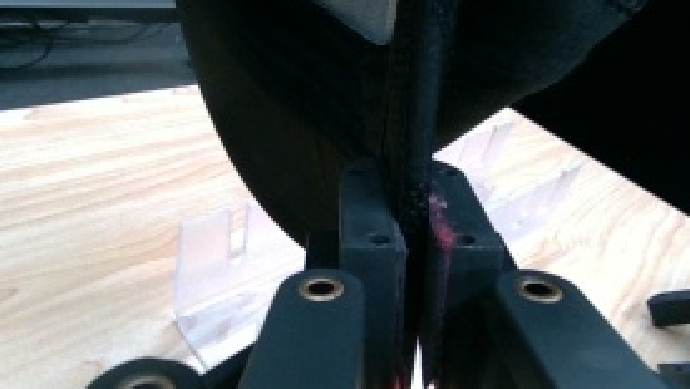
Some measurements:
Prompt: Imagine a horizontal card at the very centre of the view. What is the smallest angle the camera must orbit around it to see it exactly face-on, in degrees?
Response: 55

